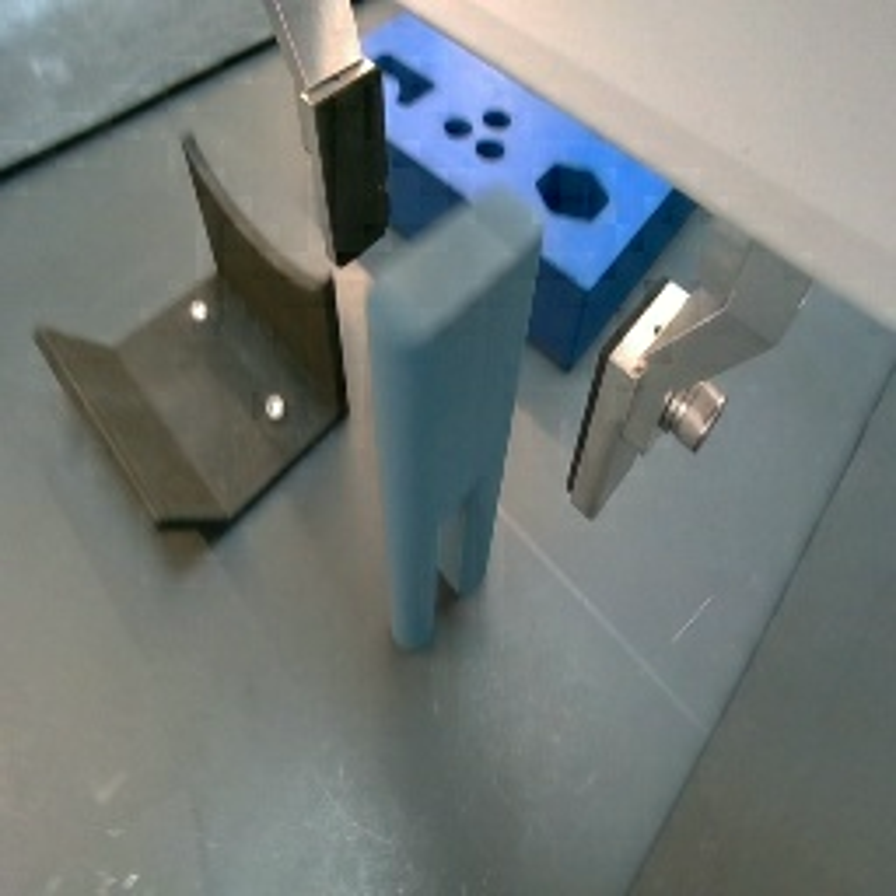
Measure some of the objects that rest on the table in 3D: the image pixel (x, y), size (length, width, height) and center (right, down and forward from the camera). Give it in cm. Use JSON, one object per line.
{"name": "blue-gray plastic block", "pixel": [449, 313], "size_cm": [5.1, 2.2, 15.0], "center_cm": [-0.2, 1.0, 19.5]}
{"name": "black curved bracket", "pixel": [232, 383], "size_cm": [11.7, 10.3, 6.1], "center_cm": [-12.9, -3.5, 27.4]}

